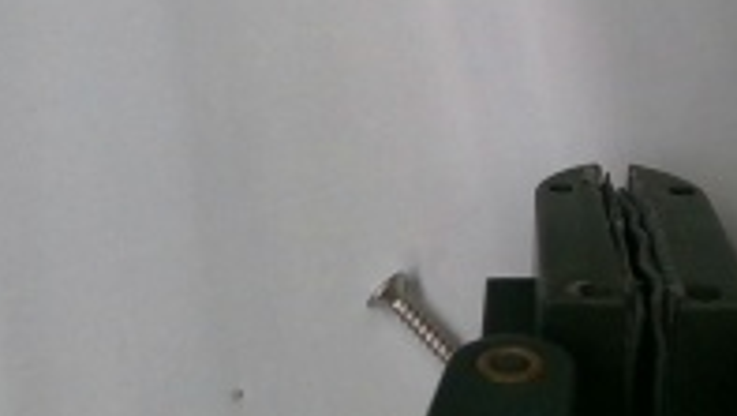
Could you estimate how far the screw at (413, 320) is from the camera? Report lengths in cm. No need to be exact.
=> 12
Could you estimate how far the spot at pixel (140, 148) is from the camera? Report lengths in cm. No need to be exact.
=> 14
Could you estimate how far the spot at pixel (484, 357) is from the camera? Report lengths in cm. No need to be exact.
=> 7
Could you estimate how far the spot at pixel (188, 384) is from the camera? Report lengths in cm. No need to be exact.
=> 13
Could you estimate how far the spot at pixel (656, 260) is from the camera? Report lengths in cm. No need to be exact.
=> 8
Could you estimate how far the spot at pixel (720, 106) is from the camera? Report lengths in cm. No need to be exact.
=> 11
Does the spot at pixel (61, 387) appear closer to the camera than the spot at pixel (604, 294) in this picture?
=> no
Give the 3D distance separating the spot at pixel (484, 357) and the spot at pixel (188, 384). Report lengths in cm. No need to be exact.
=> 7
